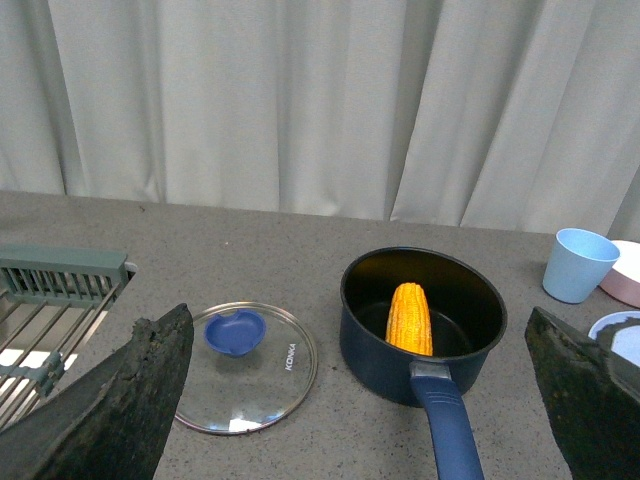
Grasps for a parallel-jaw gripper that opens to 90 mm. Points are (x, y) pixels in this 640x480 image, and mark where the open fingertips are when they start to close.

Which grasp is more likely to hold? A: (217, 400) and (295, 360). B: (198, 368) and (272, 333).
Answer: B

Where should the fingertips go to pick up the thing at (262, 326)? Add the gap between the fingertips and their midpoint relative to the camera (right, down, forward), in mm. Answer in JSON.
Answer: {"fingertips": [[196, 356], [276, 346]], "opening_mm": 82, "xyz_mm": [-85, 108, 412]}

